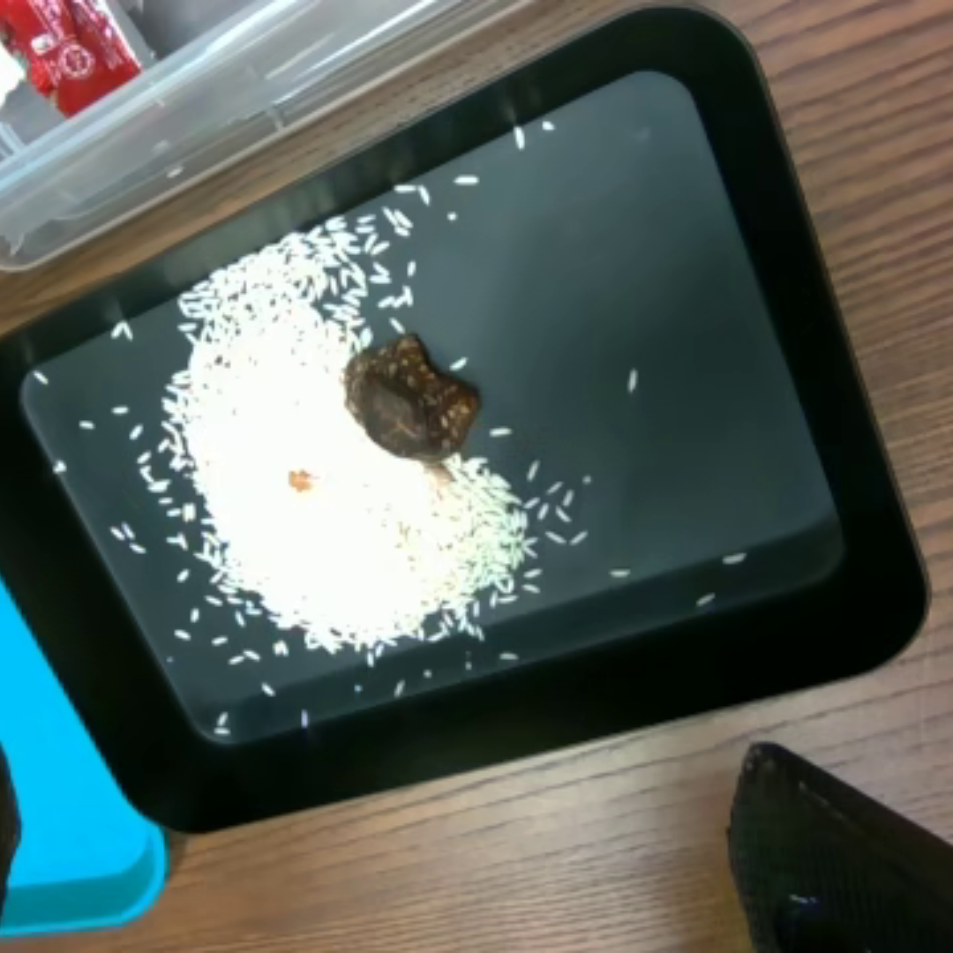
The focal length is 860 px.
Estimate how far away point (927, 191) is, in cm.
23.4
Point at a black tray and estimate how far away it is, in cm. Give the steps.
Pixel: (620, 260)
Edge pixels: (316, 175), (510, 755)
Span in the image = √((510 - 316)² + (755 - 175)²) = 612 px
True span ≈ 19.3 cm
Distance from the camera = focal length · true span / span in the image = 860 · 19.3 / 612 = 27.1 cm
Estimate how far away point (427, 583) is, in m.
0.302
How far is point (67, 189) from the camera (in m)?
0.275
